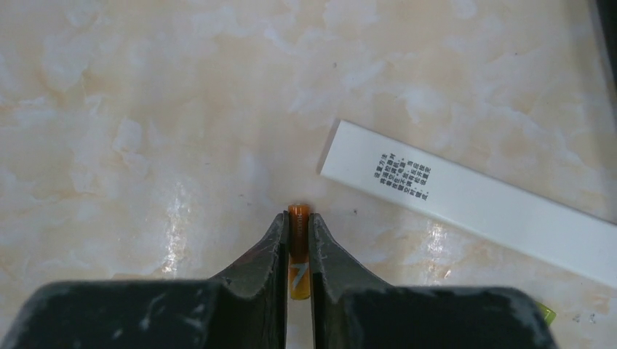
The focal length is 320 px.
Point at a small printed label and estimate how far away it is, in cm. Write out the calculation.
Pixel: (404, 174)
Edge pixels: (377, 165), (426, 183)
Span in the image = sqrt((426 - 377)^2 + (183 - 165)^2) = 52 px
Actual span ≈ 2.5 cm
Depth = focal length * actual span / span in the image = 320 * 2.5 / 52 = 15.4 cm
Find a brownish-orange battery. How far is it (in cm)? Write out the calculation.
Pixel: (298, 210)
Edge pixels: (299, 204), (299, 299)
Span in the image = 299 - 204 = 95 px
Actual span ≈ 4.5 cm
Depth = focal length * actual span / span in the image = 320 * 4.5 / 95 = 15.2 cm
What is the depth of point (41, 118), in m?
0.157
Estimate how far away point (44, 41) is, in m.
0.159
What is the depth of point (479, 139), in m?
0.153
